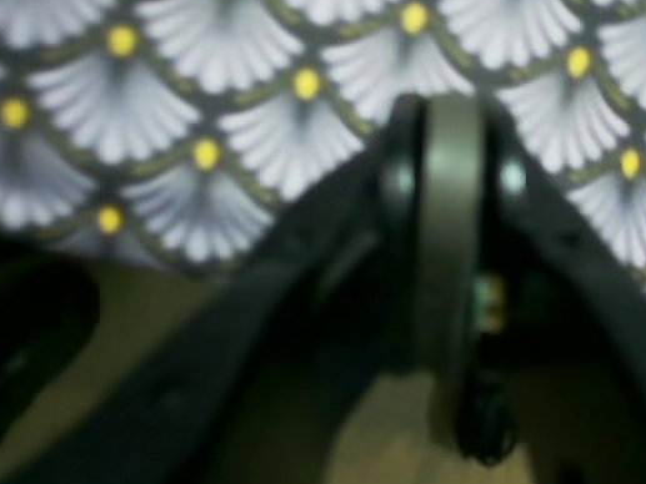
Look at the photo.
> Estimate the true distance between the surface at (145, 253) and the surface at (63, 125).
3.2 centimetres.
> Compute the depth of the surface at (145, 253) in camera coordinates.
16.0 centimetres.
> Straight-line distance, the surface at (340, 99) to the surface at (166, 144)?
3.8 centimetres.
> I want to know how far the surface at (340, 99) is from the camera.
14.8 centimetres.
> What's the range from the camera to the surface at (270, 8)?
14.3 centimetres.
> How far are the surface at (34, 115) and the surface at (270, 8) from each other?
5.4 centimetres.
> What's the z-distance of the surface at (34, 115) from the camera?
15.1 centimetres.
